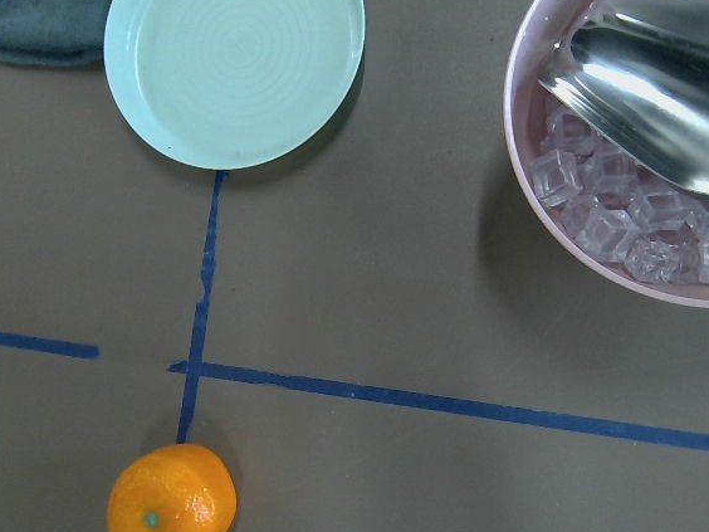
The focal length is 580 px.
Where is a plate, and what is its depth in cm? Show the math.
Location: (226, 76)
Endpoints: (107, 76), (355, 76)
Size in the image = 355 - 107 = 248 px
True size ≈ 17.6 cm
Distance = focal length · true size / size in the image = 580 · 17.6 / 248 = 41.2 cm
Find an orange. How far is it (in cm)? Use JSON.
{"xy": [174, 501], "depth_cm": 34.2}
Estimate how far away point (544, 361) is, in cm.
36.9
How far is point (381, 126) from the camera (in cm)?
39.4
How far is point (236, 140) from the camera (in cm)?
40.1
